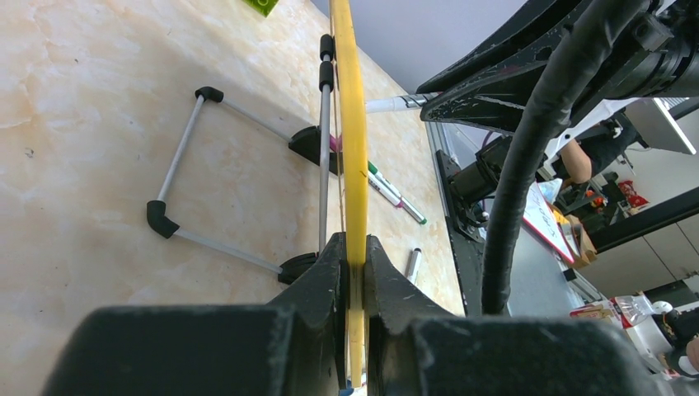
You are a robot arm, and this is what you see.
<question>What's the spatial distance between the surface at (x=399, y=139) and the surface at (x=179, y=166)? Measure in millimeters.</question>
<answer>402</answer>
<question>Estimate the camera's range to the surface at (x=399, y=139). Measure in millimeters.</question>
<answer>600</answer>
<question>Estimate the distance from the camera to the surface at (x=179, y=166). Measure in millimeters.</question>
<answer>261</answer>
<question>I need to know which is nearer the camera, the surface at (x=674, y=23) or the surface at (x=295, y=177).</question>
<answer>surface at (x=674, y=23)</answer>
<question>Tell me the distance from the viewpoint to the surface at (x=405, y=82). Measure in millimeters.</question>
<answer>820</answer>
